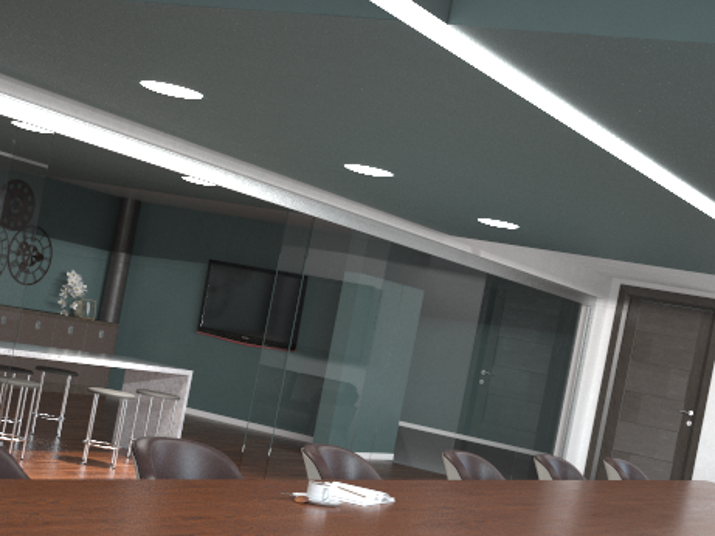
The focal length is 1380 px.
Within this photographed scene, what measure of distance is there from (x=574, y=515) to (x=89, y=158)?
17.9 feet

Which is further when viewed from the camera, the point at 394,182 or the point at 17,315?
the point at 394,182

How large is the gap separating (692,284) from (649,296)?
873 millimetres

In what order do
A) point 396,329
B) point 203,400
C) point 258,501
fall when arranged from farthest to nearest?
point 203,400, point 396,329, point 258,501

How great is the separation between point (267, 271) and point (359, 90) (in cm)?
1008

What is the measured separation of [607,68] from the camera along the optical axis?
3.67 m

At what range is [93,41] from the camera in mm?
4873

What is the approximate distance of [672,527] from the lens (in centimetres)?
518

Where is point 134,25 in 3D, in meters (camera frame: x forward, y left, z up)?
(4.44, 0.69, 0.76)

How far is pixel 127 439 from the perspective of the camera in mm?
10750

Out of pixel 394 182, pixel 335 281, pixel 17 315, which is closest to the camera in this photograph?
pixel 17 315

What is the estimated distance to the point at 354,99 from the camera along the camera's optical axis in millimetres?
4980

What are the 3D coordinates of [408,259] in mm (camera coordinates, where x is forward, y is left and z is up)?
(9712, -364, 58)

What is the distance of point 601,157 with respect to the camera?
5.13m

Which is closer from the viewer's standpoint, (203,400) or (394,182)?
(394,182)

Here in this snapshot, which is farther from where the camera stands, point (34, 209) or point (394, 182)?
point (394, 182)

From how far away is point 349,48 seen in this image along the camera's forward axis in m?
4.11

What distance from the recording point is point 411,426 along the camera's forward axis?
1010 cm

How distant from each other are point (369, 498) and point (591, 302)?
29.1 ft

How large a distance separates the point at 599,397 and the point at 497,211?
5563 millimetres

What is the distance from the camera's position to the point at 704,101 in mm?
3819

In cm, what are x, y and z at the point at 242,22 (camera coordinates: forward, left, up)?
(406, 33, 70)

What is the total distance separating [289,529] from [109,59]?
2.41 metres
